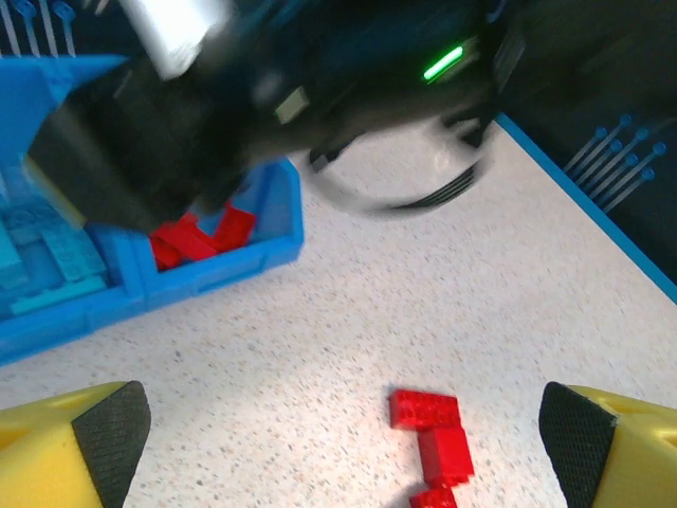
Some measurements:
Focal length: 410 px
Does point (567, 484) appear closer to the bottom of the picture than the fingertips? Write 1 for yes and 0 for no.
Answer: 1
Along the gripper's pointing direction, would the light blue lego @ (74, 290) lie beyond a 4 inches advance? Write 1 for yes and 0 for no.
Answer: 1
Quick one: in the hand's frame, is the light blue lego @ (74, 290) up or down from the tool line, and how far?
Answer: Down by 101 millimetres
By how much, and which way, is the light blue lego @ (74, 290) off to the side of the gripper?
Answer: Left by 215 millimetres
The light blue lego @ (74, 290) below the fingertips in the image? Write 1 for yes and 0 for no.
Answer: 0
